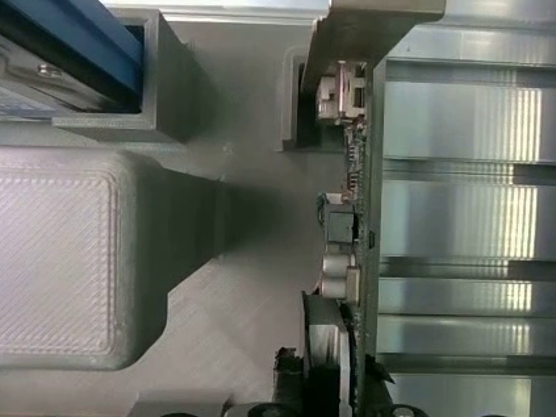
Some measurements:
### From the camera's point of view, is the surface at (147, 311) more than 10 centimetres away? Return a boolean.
False

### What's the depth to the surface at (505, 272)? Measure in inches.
8.2 inches from the camera.

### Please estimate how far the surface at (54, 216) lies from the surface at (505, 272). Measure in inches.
Roughly 7.5 inches in a straight line.

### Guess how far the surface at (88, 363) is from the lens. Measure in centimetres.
The camera is 6.6 centimetres from the surface at (88, 363).

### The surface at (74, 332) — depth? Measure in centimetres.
It's 6.4 centimetres away.

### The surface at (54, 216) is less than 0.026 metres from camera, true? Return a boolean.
False

